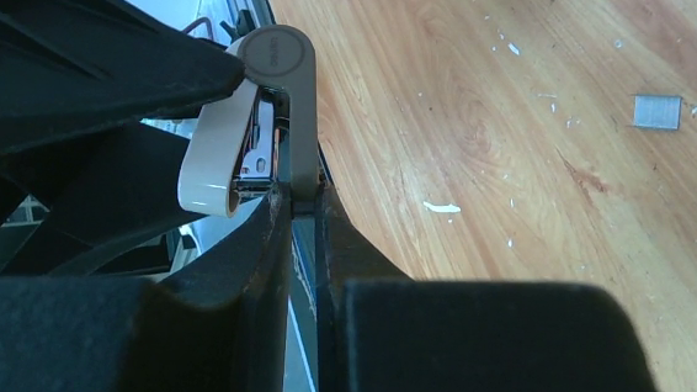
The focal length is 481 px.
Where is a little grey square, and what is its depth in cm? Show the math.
Pixel: (658, 111)
Edge pixels: (655, 129), (658, 95)
Span in pixels = √((658 - 655)² + (129 - 95)²) = 34 px
Real span ≈ 1.3 cm
Distance = focal length · real span / span in pixels = 481 · 1.3 / 34 = 18.4 cm
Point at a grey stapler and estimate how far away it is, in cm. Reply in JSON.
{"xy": [291, 90], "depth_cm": 15.1}
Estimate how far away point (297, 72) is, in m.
0.154
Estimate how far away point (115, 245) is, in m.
0.183
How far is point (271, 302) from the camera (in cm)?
7.3
